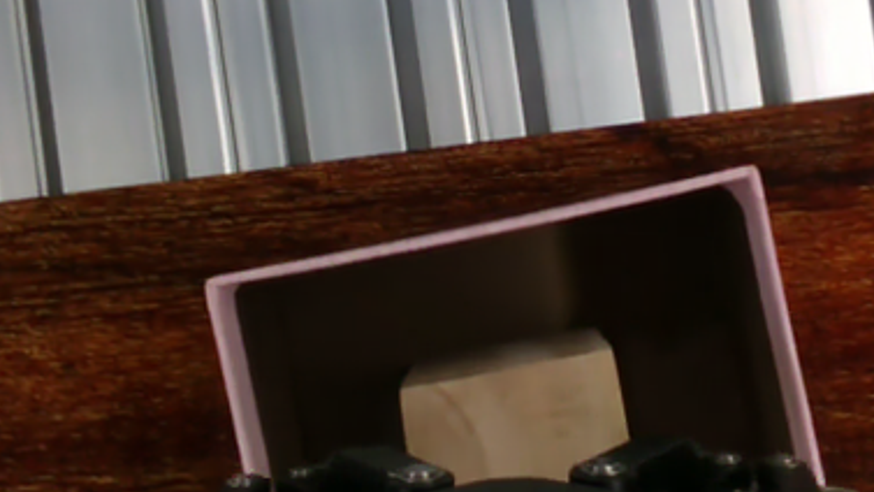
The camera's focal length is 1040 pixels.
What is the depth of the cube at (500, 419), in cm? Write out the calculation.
Physical size ≈ 5.9 cm
Opposite edges: (405, 439), (619, 396)
Apparent size = sqrt((619 - 405)^2 + (439 - 396)^2) = 218 px
Depth = focal length * physical size / apparent size = 1040 * 5.9 / 218 = 28.1 cm
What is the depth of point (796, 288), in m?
0.35
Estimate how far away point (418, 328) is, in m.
0.34
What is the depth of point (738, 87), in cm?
35.2
